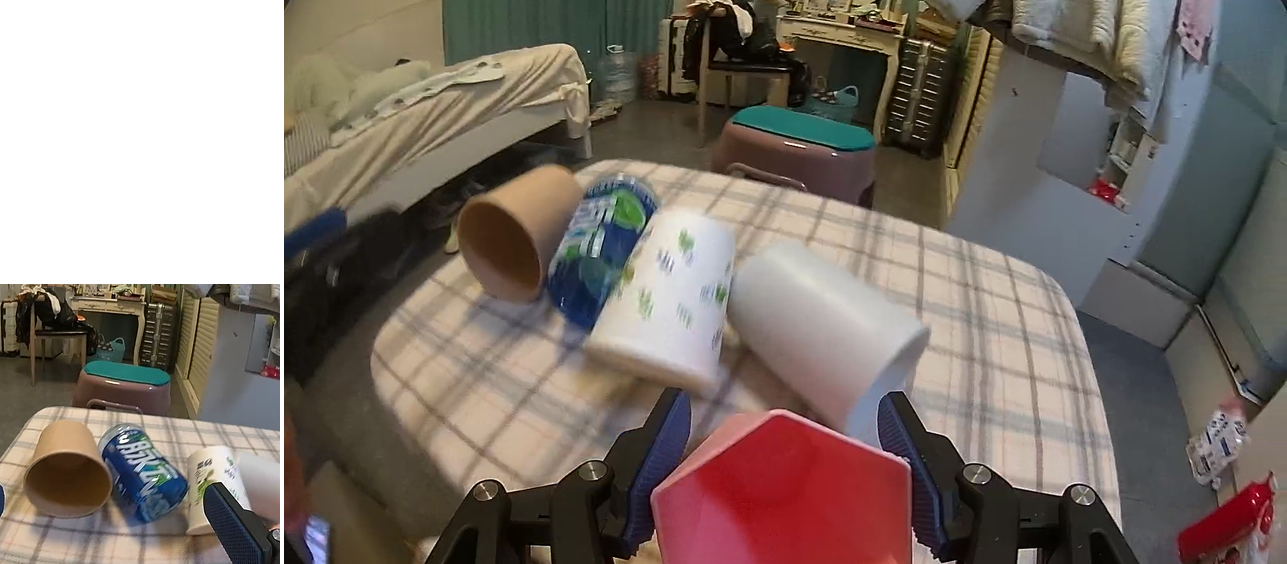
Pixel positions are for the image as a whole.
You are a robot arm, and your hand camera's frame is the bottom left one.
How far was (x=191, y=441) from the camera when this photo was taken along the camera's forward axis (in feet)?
1.370

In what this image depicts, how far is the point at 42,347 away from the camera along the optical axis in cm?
204.9

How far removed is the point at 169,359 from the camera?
93.65 inches

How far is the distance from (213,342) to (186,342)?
98.0 centimetres

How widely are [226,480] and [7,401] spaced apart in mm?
1648

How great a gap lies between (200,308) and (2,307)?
6.715 feet

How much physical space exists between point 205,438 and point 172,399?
1.524 m

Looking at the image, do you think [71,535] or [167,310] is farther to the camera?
[167,310]

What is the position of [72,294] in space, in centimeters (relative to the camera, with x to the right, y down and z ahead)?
(-69.5, -139.3, 228.7)

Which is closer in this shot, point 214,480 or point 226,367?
point 214,480

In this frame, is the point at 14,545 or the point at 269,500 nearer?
the point at 14,545

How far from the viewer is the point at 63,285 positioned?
233.2 cm

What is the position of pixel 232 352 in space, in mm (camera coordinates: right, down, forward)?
(499, -369, 1192)

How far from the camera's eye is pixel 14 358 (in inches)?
93.37

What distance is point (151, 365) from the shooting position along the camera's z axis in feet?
7.832

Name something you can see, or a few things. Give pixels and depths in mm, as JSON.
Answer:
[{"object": "plain white cup", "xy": [269, 486], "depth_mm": 248}, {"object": "brown paper cup", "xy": [69, 470], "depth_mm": 287}, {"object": "blue can", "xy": [142, 472], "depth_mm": 237}, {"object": "teal seat", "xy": [124, 385], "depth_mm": 772}]

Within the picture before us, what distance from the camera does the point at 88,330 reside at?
168.8 cm

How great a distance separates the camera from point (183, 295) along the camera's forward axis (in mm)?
2254
